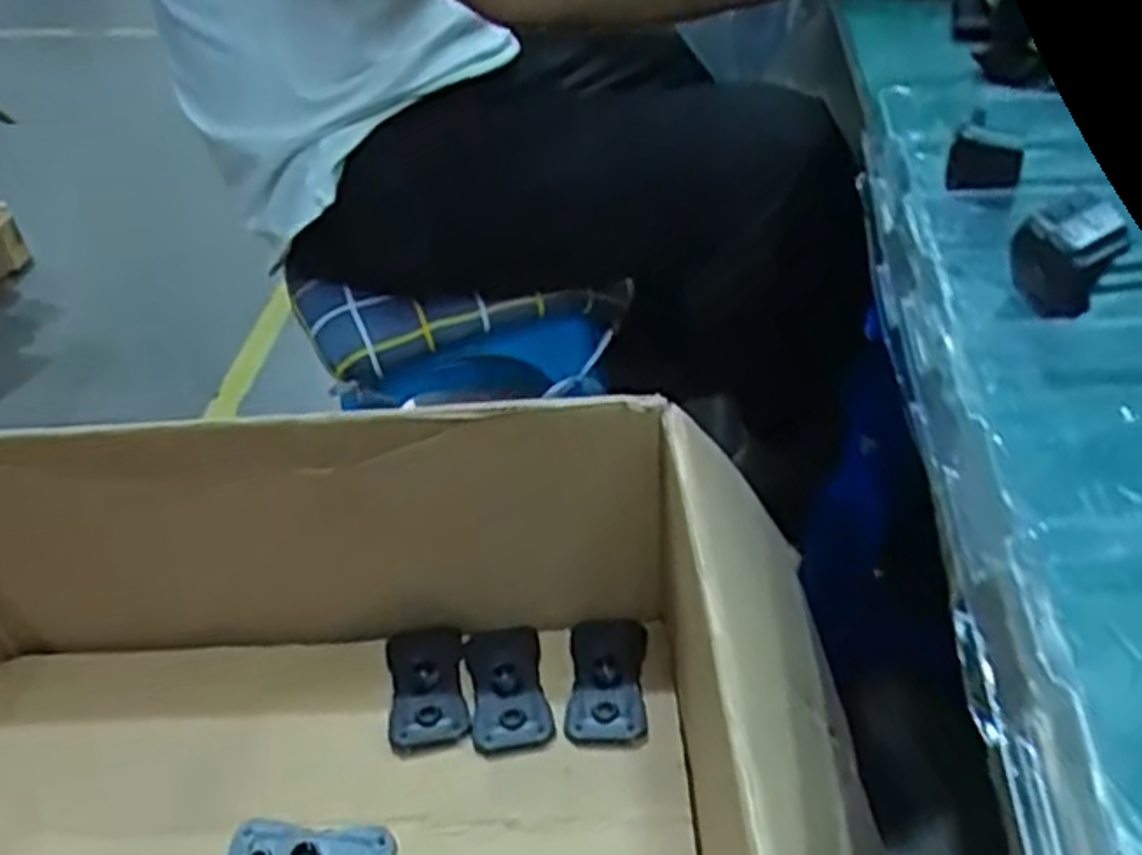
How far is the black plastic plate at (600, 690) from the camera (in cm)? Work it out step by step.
Opposite edges: (606, 619), (605, 745)
True size ≈ 9.6 cm
Size in pixels = sqrt((606 - 605)^2 + (745 - 619)^2) = 126 px
Focal length ≈ 1010 px
Depth = focal length * true size / size in pixels = 1010 * 9.6 / 126 = 77.0 cm
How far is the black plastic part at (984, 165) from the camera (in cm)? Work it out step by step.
Opposite edges: (946, 162), (1022, 162)
True size ≈ 3.5 cm
Size in pixels = 1022 - 946 = 76 px
Depth = focal length * true size / size in pixels = 1010 * 3.5 / 76 = 46.5 cm
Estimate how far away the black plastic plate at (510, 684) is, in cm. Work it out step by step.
Opposite edges: (494, 631), (515, 750)
True size ≈ 9.3 cm
Size in pixels = sqrt((515 - 494)^2 + (750 - 631)^2) = 121 px
Depth = focal length * true size / size in pixels = 1010 * 9.3 / 121 = 77.6 cm
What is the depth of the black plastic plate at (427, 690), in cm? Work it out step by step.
Opposite edges: (427, 629), (426, 748)
True size ≈ 9.2 cm
Size in pixels = sqrt((427 - 426)^2 + (748 - 629)^2) = 119 px
Depth = focal length * true size / size in pixels = 1010 * 9.2 / 119 = 78.1 cm
